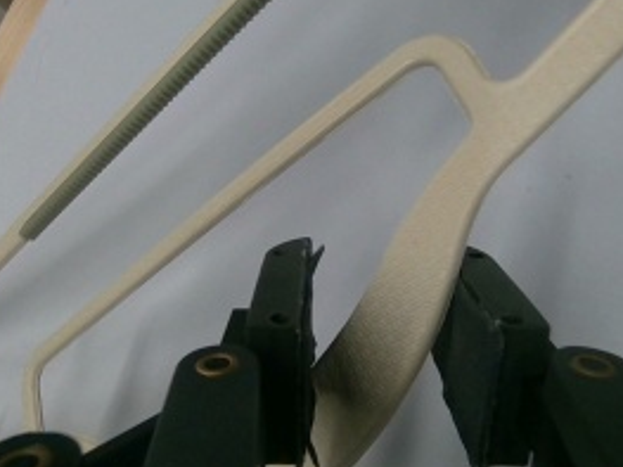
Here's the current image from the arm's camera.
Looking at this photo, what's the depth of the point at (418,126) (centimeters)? 16.2 cm from the camera.
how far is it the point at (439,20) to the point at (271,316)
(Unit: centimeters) The distance is about 13.7 cm.
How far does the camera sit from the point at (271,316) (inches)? About 3.1 in.
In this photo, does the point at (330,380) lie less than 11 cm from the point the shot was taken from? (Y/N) Y
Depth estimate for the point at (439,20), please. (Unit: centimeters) The camera is 17.4 cm from the point at (439,20).
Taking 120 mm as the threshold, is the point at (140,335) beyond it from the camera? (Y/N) Y
